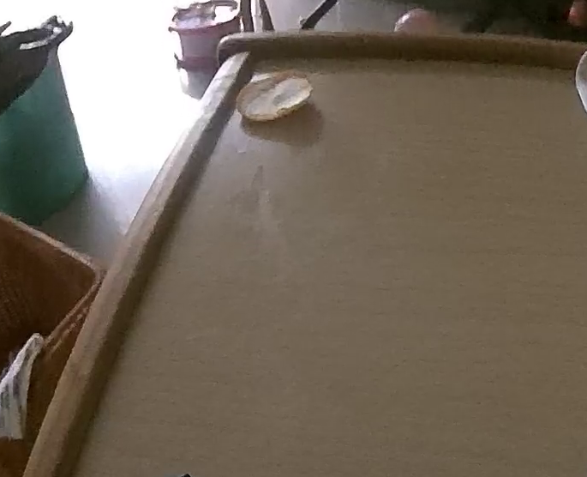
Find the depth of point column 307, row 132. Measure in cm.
approx. 28.2cm
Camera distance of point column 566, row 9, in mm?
approx. 1318mm
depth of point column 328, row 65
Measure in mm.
approx. 323mm
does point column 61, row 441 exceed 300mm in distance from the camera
no
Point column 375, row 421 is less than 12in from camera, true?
yes
